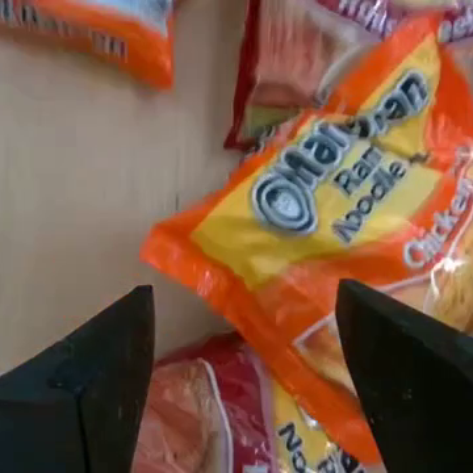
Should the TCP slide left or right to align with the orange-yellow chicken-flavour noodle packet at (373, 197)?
right
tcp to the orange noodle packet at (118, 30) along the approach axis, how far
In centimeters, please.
6.7
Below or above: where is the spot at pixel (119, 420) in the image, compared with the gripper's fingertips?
below
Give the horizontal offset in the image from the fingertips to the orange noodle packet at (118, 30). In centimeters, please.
4.0 to the left
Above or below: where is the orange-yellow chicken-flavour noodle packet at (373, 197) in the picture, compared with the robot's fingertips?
above
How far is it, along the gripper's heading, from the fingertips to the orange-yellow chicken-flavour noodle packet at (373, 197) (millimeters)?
45
